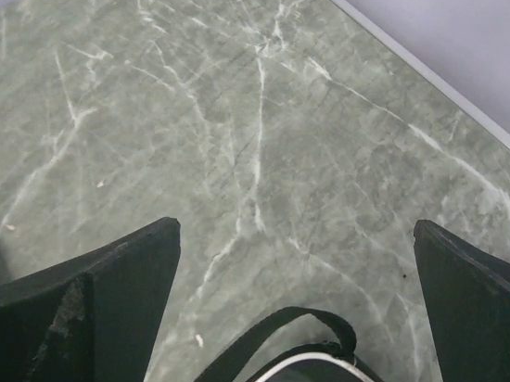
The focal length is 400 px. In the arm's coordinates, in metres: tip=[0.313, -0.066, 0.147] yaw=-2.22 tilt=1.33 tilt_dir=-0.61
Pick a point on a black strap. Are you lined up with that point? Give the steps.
Black strap: at (241, 350)
Where the gripper would land if lowered straight down: (328, 294)
Gap right in the image ≈ -0.056 m
Gap up in the image ≈ -0.036 m
Image right, in the arm's axes = (cos(yaw), sin(yaw)) = (cos(-2.22), sin(-2.22)) = (-0.605, -0.797)
Image up, in the arm's axes = (-sin(yaw), cos(yaw)) = (0.797, -0.605)
Move = gap right * image right + gap up * image up = -0.056 * (-0.605, -0.797) + (-0.036) * (0.797, -0.605) = (0.005, 0.066) m
New position = tip + move = (0.313, -0.066) + (0.005, 0.066) = (0.318, 0.000) m
Distance to move = sqrt(0.005^2 + 0.066^2) = 0.066 m
Lined up (within 0.02 m)? 0.066 >= 0.02, so no
